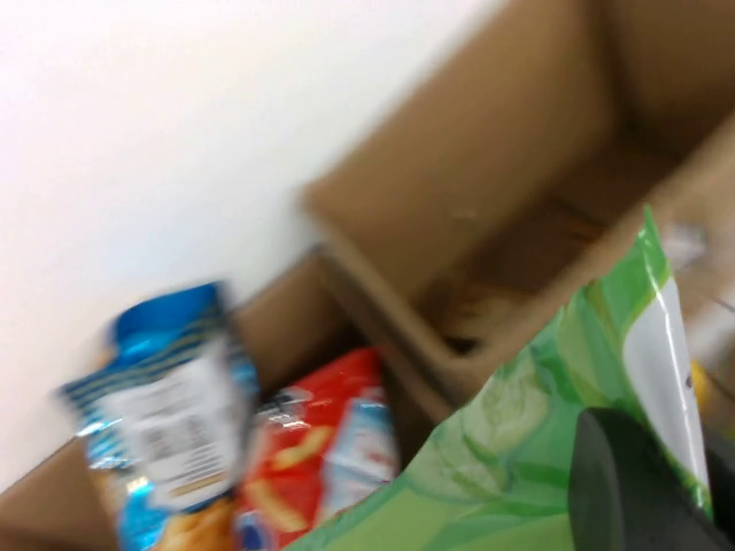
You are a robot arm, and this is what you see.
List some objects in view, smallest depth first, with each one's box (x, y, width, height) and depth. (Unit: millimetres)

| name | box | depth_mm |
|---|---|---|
| blue snack bag | [61, 284, 197, 267] | 415 |
| red snack bag | [238, 349, 161, 202] | 444 |
| brown cardboard box | [0, 257, 446, 294] | 506 |
| brown cardboard box | [307, 0, 428, 404] | 553 |

